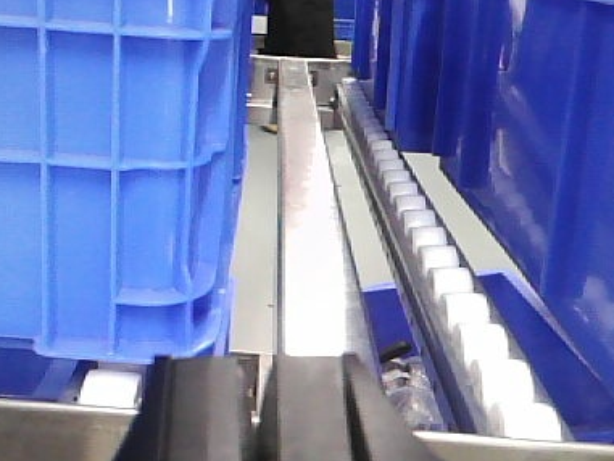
<question>Find the depth of the point at (199, 386). Answer in centimetres. Roughly is fine.</question>
<answer>Approximately 10 cm.</answer>
<question>Which of the two, the point at (592, 62) or the point at (268, 447), is further from the camera?</question>
<answer>The point at (592, 62).</answer>
<question>Range to the point at (456, 334), in centimetres? Roughly is fine.</question>
<answer>Approximately 40 cm.</answer>
<question>Tell me how far into the scene the point at (431, 444) sits, measured from the camera. Answer in centimetres. Roughly is fine.</question>
<answer>Approximately 27 cm.</answer>
<question>The point at (52, 42) — depth, in centimetres? Roughly is fine.</question>
<answer>Approximately 27 cm.</answer>
